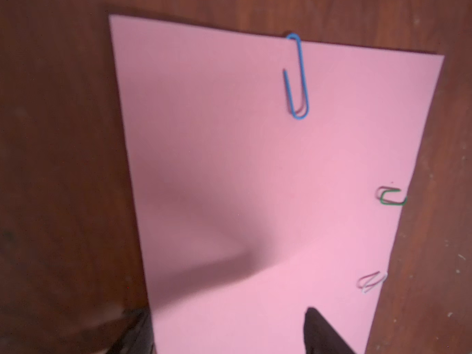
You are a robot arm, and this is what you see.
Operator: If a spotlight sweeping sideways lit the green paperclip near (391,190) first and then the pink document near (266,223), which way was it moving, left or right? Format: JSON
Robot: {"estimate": "left"}
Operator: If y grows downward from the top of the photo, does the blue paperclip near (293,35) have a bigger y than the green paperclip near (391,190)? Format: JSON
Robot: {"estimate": "no"}
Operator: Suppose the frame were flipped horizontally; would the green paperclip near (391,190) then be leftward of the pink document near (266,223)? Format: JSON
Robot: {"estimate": "yes"}
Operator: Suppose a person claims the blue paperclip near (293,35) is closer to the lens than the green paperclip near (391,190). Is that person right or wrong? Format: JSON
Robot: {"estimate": "right"}
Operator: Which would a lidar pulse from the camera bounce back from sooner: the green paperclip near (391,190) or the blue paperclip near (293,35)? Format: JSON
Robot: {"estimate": "the blue paperclip"}
